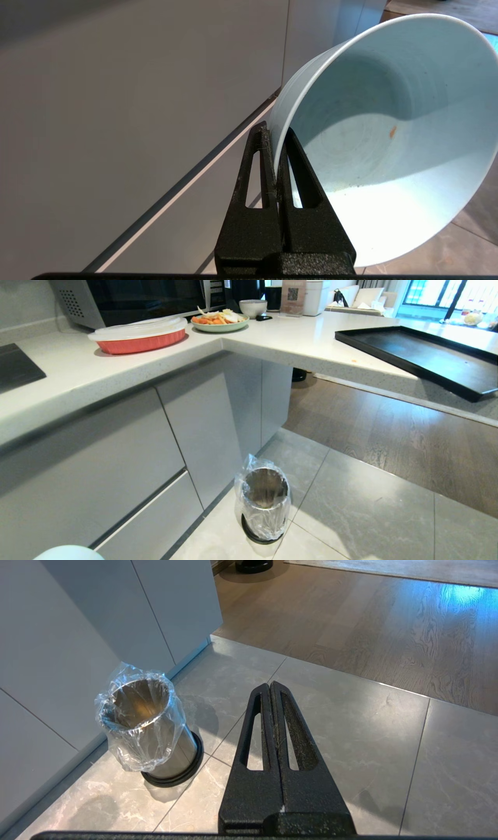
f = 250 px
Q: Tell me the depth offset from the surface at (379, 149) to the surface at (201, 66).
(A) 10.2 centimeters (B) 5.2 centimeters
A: (A)
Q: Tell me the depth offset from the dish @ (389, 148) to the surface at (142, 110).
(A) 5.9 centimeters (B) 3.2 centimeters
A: (A)
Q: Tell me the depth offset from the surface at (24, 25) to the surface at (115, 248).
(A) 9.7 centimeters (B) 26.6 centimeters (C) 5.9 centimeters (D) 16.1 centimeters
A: (D)
